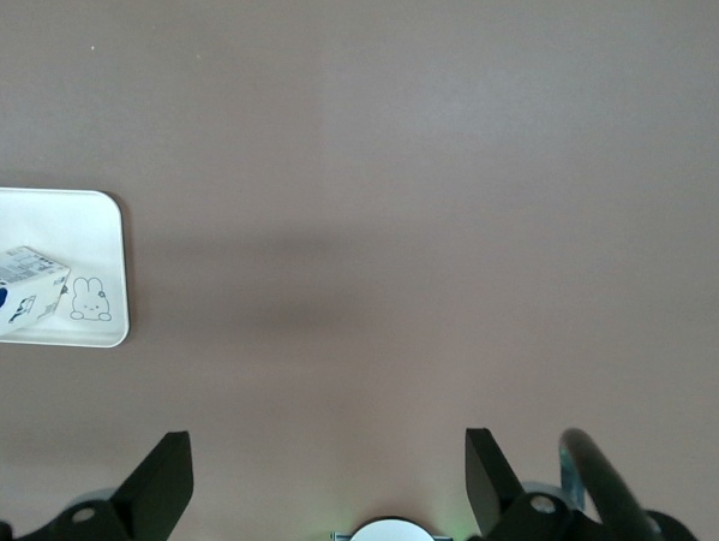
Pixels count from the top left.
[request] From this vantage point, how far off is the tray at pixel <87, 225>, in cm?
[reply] 62.4 centimeters
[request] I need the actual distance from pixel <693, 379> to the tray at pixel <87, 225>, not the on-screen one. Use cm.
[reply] 85.5 centimeters
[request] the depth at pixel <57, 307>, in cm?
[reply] 65.5 centimeters
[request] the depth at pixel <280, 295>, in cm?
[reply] 63.8 centimeters
